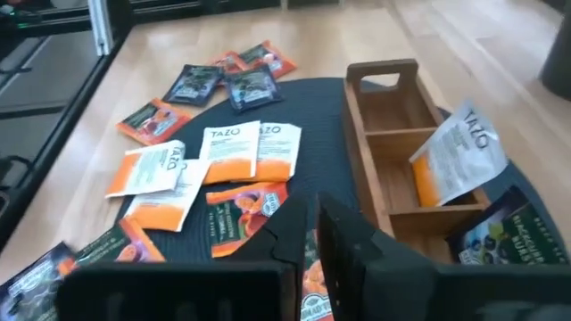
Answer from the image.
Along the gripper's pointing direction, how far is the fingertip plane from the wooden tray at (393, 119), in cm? Around 21.9 centimeters.
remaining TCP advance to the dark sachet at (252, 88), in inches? Around 11.5 inches.
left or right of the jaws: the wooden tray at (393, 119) Right.
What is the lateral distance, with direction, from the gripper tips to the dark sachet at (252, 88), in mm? 55 millimeters left.
